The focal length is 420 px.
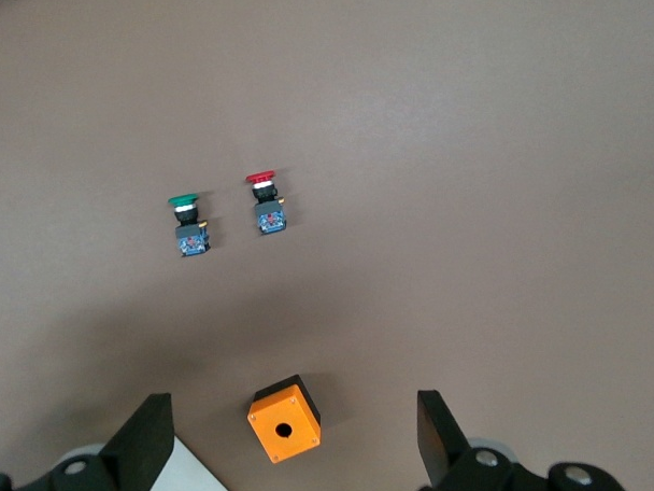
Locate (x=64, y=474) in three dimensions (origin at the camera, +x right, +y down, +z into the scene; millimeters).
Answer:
(-65, 57, 101)

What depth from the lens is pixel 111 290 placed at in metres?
0.581

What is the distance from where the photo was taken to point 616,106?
53.7 cm

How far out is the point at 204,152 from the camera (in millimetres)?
549

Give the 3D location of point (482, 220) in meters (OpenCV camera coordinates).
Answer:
(0.210, -0.034, 0.564)

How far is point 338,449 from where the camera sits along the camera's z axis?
2.050 ft

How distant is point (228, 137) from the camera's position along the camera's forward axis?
0.546 meters

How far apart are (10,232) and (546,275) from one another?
74.6 centimetres

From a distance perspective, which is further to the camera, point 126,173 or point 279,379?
point 279,379

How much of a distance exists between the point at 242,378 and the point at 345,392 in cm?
15.2

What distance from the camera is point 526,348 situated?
596mm

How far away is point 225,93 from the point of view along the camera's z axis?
0.536 meters

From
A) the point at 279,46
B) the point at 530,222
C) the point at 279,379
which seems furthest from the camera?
the point at 279,379

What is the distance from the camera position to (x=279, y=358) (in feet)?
1.964

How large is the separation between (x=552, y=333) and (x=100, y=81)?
0.704 metres

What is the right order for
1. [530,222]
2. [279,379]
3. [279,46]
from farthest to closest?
[279,379], [530,222], [279,46]

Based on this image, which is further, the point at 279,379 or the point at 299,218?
the point at 279,379

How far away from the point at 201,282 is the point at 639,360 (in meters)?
0.636

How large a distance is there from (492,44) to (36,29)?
58.0 cm

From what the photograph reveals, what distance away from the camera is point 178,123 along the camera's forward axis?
543 mm

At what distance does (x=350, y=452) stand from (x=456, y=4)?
2.085ft

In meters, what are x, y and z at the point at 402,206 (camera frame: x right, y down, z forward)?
(0.102, -0.053, 0.561)
